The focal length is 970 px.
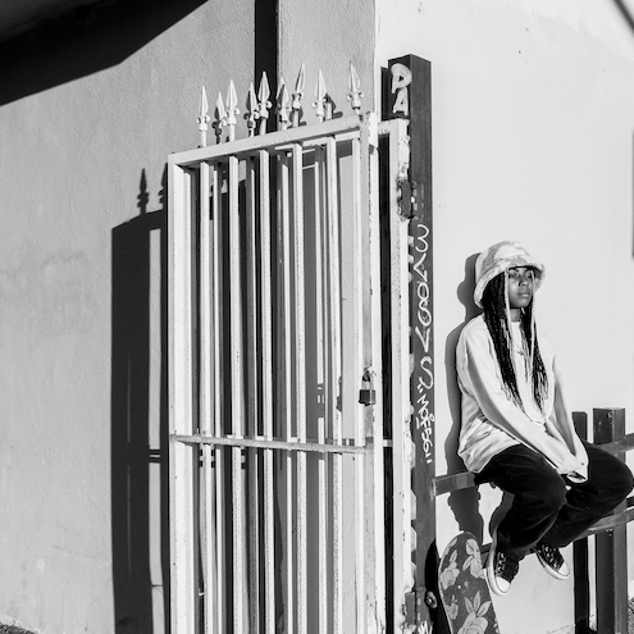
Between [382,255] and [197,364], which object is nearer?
[382,255]

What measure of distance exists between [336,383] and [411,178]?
0.79m

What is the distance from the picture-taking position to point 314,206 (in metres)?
3.90

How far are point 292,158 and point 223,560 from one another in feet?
5.55

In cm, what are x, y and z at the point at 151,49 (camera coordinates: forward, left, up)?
(474, 79, 129)

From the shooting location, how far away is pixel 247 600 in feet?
13.4

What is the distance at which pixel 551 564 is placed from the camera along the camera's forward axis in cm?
393

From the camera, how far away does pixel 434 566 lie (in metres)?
3.53

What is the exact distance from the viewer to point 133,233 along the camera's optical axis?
15.8 ft

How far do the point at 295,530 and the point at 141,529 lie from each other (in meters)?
1.27

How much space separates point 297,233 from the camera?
3671 millimetres

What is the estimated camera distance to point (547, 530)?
367 cm

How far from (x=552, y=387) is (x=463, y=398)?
0.41 metres

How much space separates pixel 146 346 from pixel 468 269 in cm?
170

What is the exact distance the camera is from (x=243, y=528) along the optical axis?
395 centimetres

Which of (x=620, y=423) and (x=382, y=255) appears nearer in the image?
(x=382, y=255)

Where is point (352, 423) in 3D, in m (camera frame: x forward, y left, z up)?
(3.66, -0.14, -0.40)

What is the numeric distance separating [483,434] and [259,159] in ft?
4.80

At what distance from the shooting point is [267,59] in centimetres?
418

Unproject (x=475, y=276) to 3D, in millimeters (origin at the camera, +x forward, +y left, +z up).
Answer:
(3903, -643, 166)
